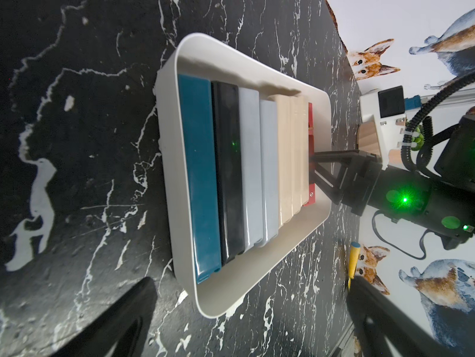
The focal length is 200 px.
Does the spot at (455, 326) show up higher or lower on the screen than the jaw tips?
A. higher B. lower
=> B
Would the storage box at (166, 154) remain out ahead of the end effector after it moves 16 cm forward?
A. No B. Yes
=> A
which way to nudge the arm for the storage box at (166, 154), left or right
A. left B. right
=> A
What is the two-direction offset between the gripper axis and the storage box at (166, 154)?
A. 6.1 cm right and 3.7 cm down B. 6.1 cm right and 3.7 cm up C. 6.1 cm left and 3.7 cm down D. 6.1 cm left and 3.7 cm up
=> D
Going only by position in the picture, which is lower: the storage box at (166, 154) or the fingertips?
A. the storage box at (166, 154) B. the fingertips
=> B
